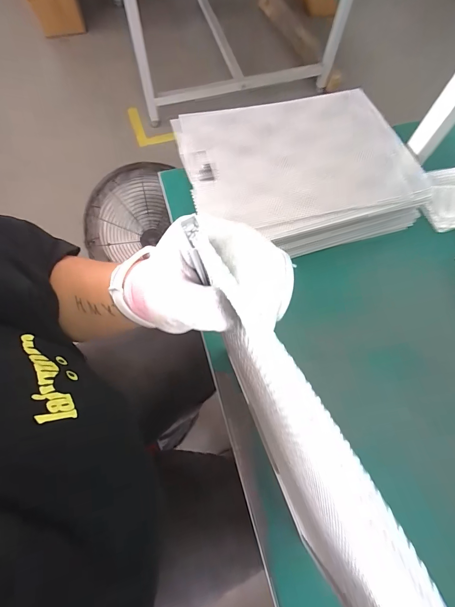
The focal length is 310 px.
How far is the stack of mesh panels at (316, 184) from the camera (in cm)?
53.2
